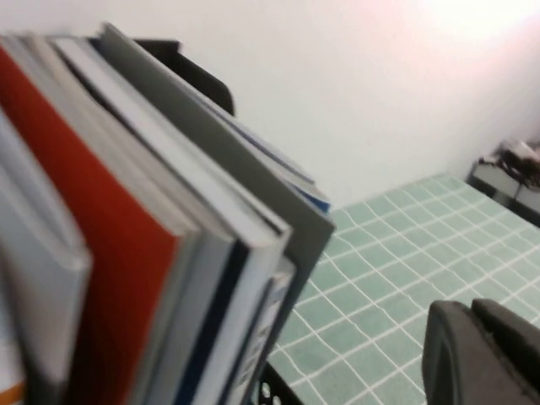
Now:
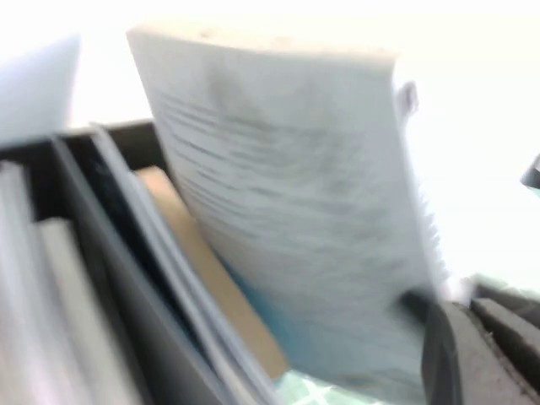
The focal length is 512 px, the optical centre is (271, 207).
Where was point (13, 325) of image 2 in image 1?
out of view
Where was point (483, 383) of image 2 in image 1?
on the gripper
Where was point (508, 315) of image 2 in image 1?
on the gripper
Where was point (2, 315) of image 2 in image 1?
out of view
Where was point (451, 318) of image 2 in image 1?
on the gripper
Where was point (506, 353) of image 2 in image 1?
on the gripper
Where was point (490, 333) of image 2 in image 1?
on the gripper
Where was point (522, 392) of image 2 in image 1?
on the gripper
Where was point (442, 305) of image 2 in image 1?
on the gripper
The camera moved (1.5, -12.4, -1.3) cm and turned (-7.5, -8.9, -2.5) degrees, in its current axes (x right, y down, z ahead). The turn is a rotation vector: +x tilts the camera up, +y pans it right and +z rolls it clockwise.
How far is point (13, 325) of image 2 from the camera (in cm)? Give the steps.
Match in image 1: out of view, so can't triangulate
Depth by eye ≈ 24.5 cm
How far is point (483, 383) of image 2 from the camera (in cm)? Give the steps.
Match in image 1: it moves with the camera, so can't triangulate
Depth by eye ≈ 7.9 cm
